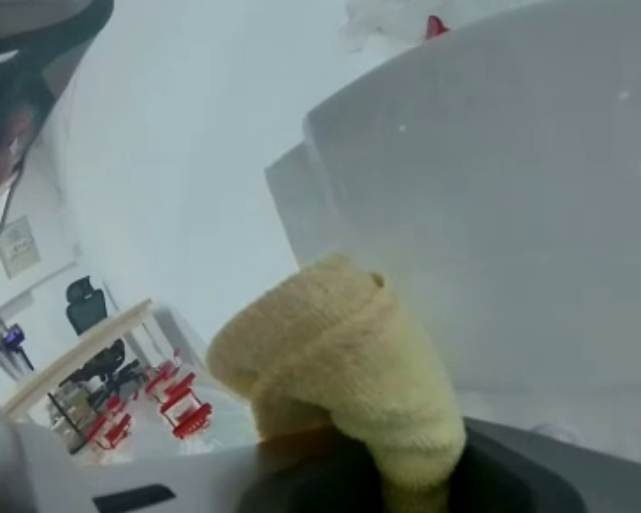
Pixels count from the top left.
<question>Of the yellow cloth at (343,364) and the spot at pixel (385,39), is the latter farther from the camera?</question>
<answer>Yes.</answer>
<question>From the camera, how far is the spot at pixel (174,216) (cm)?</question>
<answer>About 79.9 cm.</answer>
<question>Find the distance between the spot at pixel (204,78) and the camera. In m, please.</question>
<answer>About 0.540 m.</answer>
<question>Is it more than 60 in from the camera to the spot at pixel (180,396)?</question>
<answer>No.</answer>
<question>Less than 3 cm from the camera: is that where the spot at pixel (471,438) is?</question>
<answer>No.</answer>
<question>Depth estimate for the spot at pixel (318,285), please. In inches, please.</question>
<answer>About 3.1 in.</answer>
